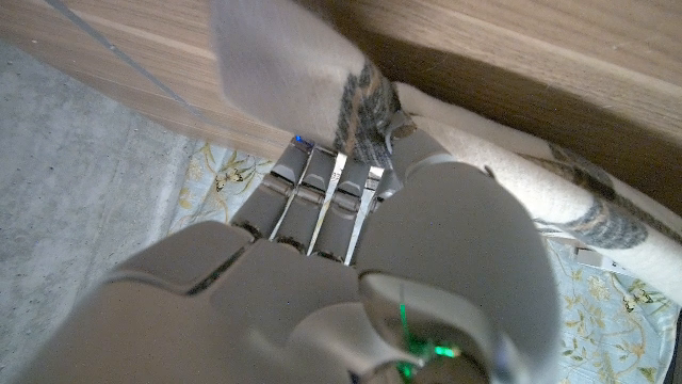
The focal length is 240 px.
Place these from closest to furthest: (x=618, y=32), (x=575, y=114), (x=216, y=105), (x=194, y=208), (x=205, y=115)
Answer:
(x=618, y=32)
(x=575, y=114)
(x=216, y=105)
(x=205, y=115)
(x=194, y=208)

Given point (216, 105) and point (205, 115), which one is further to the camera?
point (205, 115)

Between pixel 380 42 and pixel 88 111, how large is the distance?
1.953 ft

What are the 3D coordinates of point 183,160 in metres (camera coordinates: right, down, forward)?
(-0.488, -0.111, 0.715)

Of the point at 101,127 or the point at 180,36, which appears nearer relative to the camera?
the point at 180,36

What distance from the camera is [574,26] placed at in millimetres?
103

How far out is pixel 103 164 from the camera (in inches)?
19.80

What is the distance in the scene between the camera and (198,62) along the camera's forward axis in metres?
0.230

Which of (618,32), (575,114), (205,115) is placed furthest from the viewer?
(205,115)

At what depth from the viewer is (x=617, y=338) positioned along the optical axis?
0.769m

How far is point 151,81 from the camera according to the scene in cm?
31.8

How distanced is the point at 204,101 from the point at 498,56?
36.1cm

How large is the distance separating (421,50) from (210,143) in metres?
0.735

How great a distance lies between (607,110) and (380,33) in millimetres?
145

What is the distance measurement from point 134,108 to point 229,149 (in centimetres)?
23.9

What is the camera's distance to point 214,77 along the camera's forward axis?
10.02 inches

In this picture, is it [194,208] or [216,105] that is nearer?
[216,105]

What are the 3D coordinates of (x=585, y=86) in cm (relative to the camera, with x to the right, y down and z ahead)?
(13.4, -5.9, 13.3)

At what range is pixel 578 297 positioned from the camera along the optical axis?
76.8cm

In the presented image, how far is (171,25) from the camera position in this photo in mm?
184

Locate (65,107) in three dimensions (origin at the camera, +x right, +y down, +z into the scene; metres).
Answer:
(-0.483, -0.148, 0.409)

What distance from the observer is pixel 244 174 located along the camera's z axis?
28.57 inches

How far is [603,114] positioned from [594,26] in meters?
0.076
